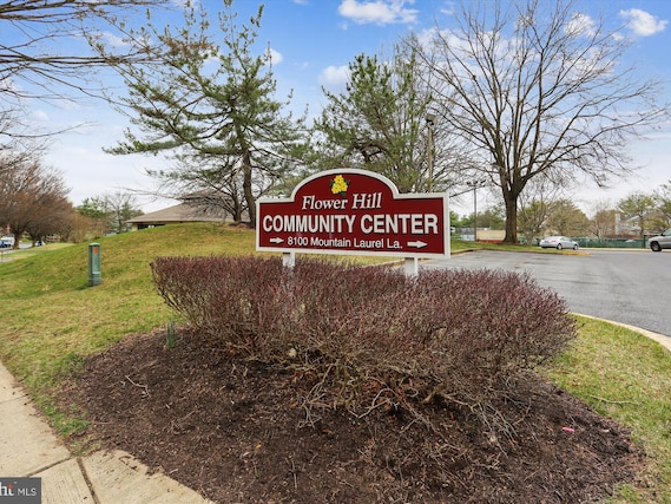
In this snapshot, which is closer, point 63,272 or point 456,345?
point 456,345

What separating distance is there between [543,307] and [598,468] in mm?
991

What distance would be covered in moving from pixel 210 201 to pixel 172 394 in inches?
638

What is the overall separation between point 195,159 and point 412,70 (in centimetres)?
1138

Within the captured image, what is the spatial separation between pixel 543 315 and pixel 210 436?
7.74 feet

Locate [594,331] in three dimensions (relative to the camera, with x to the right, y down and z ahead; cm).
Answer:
(332, 101, 445)

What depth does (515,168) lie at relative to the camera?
2289 cm

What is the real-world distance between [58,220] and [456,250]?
4273cm

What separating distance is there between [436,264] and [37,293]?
10.3m

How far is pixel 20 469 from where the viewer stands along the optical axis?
6.95 ft

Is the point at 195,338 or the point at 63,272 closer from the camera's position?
the point at 195,338

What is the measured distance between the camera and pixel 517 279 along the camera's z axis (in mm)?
3582

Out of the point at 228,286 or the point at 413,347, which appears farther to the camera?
the point at 228,286

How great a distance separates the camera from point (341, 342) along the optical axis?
2037mm

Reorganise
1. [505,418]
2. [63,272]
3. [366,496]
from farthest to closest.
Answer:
[63,272], [505,418], [366,496]

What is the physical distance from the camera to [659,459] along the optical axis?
2.07m

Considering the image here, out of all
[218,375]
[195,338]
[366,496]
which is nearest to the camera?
[366,496]

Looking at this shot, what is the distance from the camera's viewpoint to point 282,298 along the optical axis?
2.59m

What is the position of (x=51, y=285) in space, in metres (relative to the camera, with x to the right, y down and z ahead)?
(-7.20, 0.83, 8.87)

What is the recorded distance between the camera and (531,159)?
22339 millimetres

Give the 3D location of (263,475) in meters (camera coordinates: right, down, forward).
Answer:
(-0.40, 1.23, 1.92)

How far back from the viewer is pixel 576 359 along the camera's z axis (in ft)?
11.7

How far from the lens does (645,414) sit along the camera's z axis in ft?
8.39
